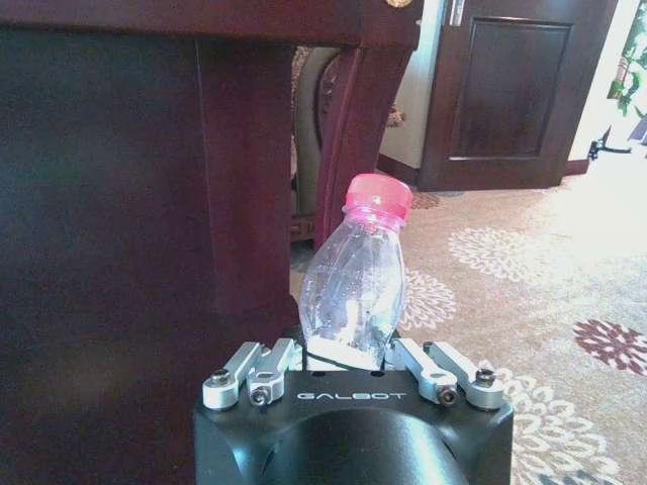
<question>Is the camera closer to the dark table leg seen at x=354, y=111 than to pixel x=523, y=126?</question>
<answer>yep</answer>
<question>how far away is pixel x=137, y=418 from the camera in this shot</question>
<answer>approximately 65.8 centimeters</answer>
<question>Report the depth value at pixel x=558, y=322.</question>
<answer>approximately 104.1 centimeters</answer>
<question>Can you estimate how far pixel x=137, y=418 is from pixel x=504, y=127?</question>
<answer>approximately 192.7 centimeters</answer>
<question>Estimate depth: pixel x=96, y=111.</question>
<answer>approximately 61.9 centimeters</answer>
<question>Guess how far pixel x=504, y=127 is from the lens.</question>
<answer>approximately 189.7 centimeters</answer>
